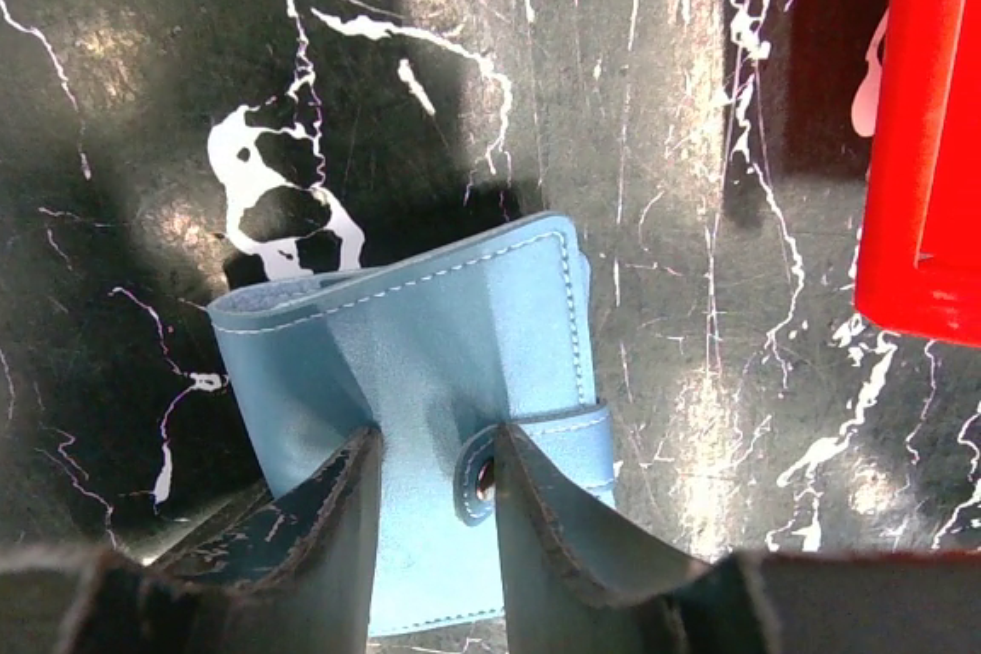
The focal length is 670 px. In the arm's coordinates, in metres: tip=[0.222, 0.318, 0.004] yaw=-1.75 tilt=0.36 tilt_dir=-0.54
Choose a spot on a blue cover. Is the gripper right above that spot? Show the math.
Blue cover: pixel (457, 341)
Going straight down, the gripper lands at: (434, 444)
Gap right in the image: about 0.004 m
Gap up in the image: about 0.027 m
Image right, in the arm's axes = (cos(yaw), sin(yaw)) = (cos(-1.75), sin(-1.75)) = (-0.178, -0.984)
Image up, in the arm's axes = (-sin(yaw), cos(yaw)) = (0.984, -0.178)
Move = gap right * image right + gap up * image up = 0.004 * (-0.178, -0.984) + 0.027 * (0.984, -0.178) = (0.026, -0.009) m
Goal = tip + move = (0.222, 0.318) + (0.026, -0.009) = (0.248, 0.309) m
Distance to move = sqrt(0.026^2 + (-0.009)^2) = 0.028 m
Lined up (within 0.02 m)? 0.028 >= 0.02, so no
